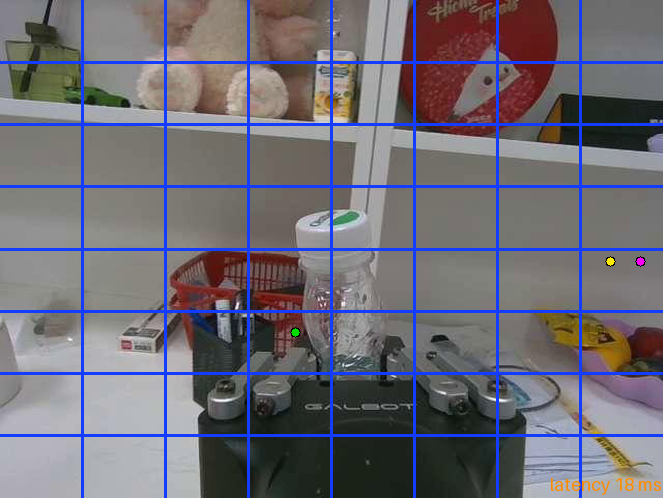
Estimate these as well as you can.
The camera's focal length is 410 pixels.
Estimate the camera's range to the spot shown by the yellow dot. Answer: 67.0 cm.
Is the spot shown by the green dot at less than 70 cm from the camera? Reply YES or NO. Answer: YES.
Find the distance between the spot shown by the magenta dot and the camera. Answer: 66.6 cm.
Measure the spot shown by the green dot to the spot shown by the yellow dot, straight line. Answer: 54.2 cm.
